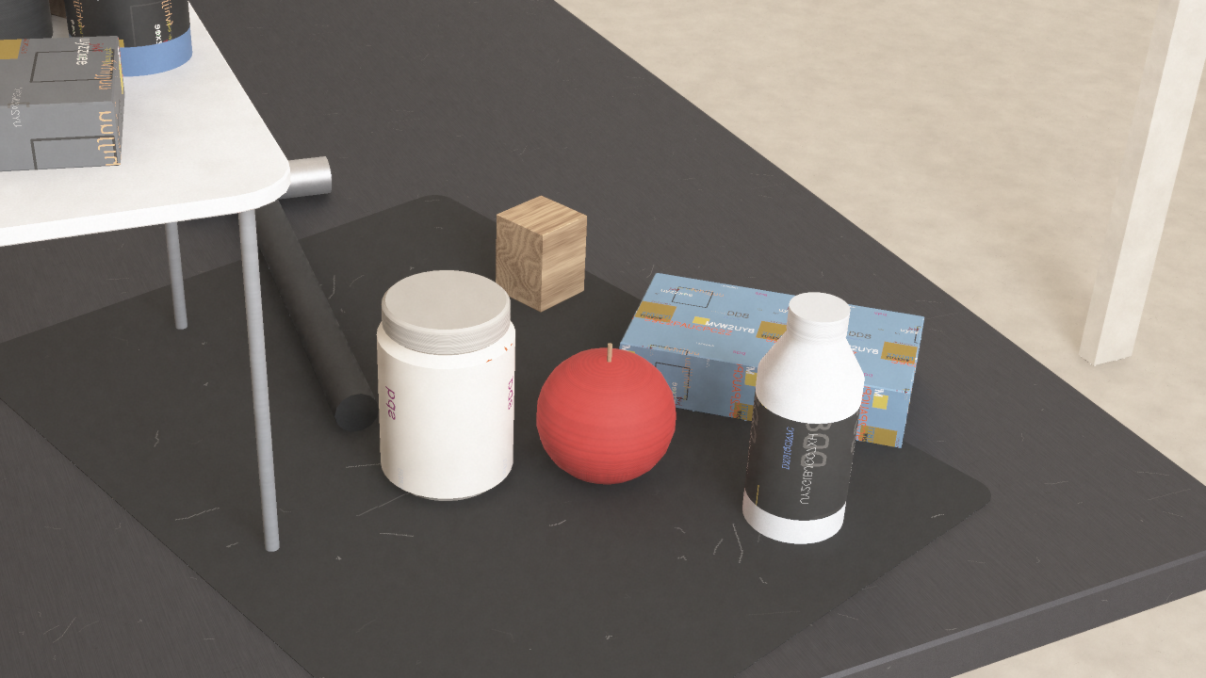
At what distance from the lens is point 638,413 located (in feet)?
2.721

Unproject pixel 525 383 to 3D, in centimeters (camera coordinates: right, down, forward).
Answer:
(-4.6, 2.6, 95.1)

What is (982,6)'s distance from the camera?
11.941 feet

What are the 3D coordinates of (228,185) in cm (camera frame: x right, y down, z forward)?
(-16.0, -6.6, 68.5)

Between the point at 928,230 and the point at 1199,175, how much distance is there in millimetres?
597

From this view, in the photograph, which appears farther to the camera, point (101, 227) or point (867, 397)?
point (867, 397)

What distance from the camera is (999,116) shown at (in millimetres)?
3081

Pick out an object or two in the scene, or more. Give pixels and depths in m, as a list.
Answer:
- bottle [804, 425]: 0.793 m

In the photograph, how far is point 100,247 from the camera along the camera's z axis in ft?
3.525

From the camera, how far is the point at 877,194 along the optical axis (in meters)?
2.754

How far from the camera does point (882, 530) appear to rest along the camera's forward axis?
843 millimetres

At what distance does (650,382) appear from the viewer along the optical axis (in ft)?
2.757

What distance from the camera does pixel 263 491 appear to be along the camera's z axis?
787mm

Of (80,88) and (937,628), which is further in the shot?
(937,628)

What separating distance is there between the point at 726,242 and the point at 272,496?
1.441ft

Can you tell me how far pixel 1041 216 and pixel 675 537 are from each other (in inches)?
79.92

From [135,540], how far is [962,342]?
0.517 meters
